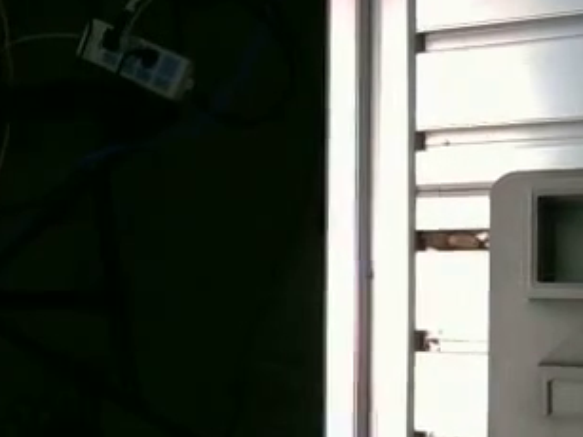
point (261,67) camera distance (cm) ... 119.7
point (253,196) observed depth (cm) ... 117.6
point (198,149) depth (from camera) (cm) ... 122.0
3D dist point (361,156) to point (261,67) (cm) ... 93.5
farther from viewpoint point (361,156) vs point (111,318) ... point (111,318)
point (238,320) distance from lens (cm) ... 115.9
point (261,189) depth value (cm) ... 117.3
